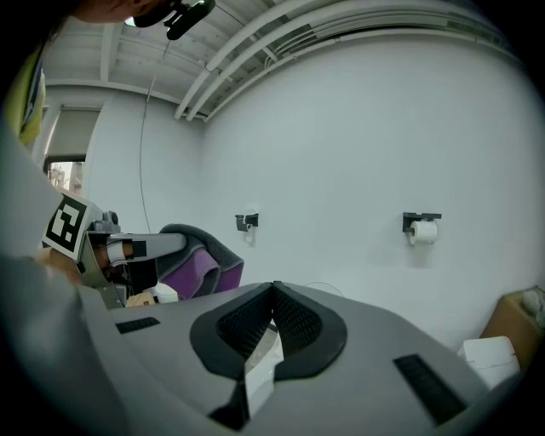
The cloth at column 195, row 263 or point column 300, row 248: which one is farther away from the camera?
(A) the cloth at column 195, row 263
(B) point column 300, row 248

B

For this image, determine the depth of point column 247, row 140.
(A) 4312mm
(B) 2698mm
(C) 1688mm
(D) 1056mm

D

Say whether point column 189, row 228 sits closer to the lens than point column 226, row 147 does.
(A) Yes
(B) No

A

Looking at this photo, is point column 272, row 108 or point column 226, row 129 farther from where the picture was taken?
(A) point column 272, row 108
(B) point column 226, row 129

B

